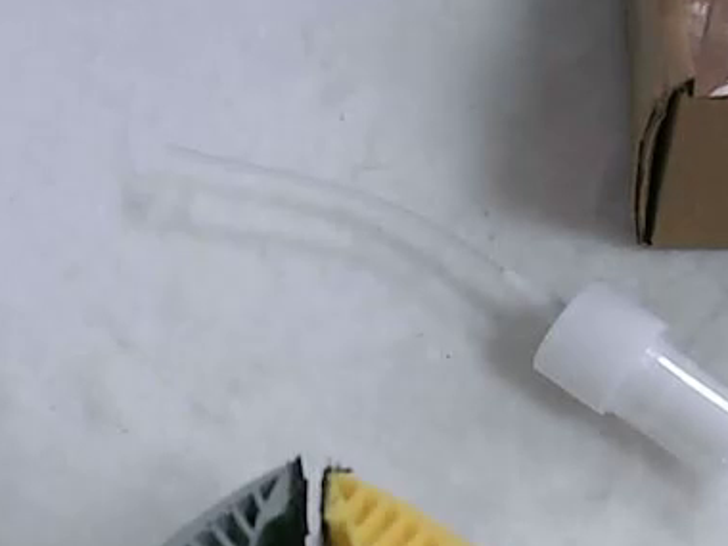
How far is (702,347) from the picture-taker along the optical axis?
17.9 cm

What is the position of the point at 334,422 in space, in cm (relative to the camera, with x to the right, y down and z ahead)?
(-0.6, 3.2, 18.5)

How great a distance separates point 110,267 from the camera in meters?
0.216

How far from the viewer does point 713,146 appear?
0.160 meters

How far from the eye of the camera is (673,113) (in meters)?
0.156

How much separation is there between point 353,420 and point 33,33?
0.163 m

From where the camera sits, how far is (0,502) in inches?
7.44

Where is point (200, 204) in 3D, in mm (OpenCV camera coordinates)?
(-42, -17, 221)

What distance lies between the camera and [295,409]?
188mm

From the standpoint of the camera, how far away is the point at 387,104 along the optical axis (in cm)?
22.7

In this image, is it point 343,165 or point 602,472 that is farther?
point 343,165

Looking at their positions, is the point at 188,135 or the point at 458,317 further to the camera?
the point at 188,135

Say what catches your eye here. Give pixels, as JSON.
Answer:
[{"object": "thin clear dip tube", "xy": [326, 213]}]

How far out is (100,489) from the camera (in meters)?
0.186

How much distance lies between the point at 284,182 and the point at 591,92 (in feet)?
0.260

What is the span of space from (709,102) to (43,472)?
0.510 feet

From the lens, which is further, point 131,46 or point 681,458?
point 131,46

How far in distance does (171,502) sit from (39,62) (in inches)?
5.69
